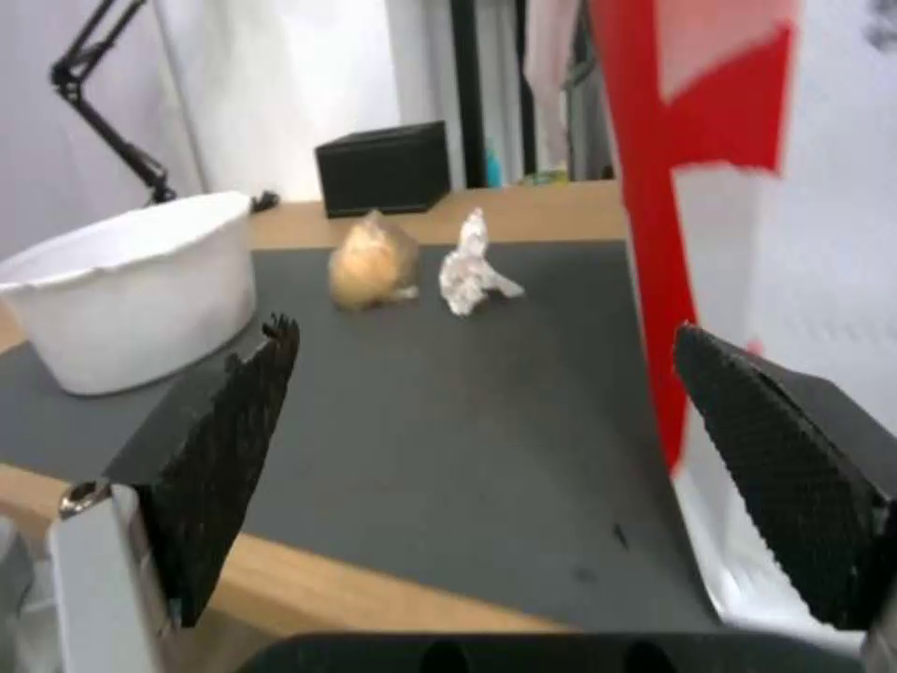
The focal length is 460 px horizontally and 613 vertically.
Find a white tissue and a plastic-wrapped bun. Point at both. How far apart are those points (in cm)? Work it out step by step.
White tissue: pixel (468, 277), depth ≈ 44.0 cm
Plastic-wrapped bun: pixel (375, 263), depth ≈ 46.1 cm
Gap in the image plane ≈ 9.4 cm
Depth gap = 46.1 − 44.0 = 2.1 cm
Straight-line distance = √(gap in the image plane² + depth gap²) = √(9.4² + 2.1²) = 9.6 cm
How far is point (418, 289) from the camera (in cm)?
46.7
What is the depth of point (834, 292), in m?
0.139
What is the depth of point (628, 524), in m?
0.230
